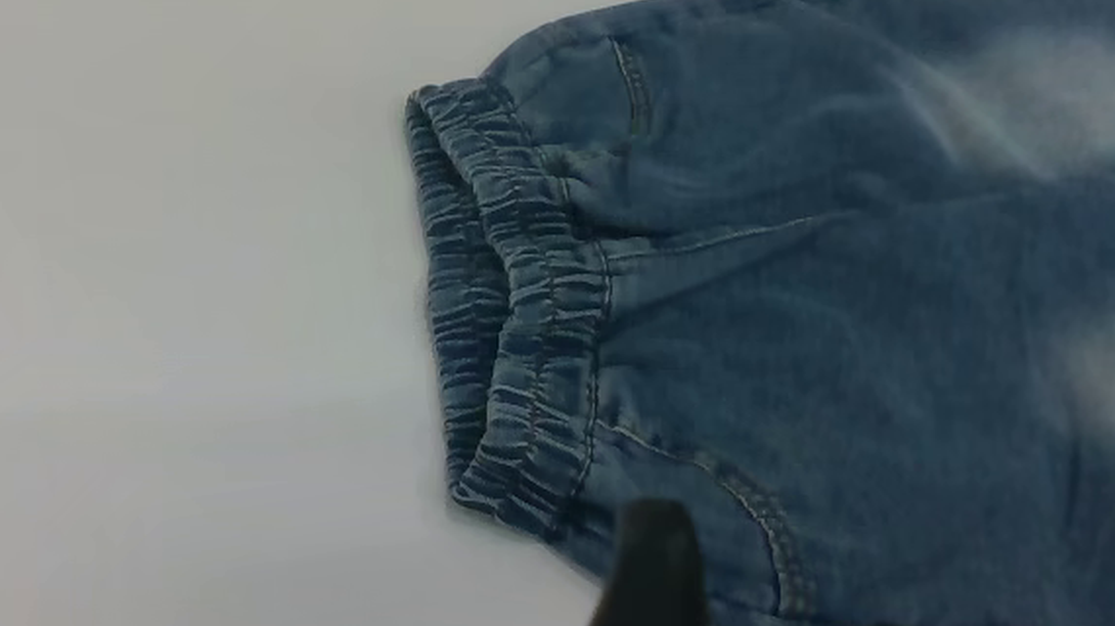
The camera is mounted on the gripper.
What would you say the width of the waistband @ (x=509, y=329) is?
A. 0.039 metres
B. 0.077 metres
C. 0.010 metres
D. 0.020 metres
B

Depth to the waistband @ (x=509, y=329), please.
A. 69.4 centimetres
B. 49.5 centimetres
B

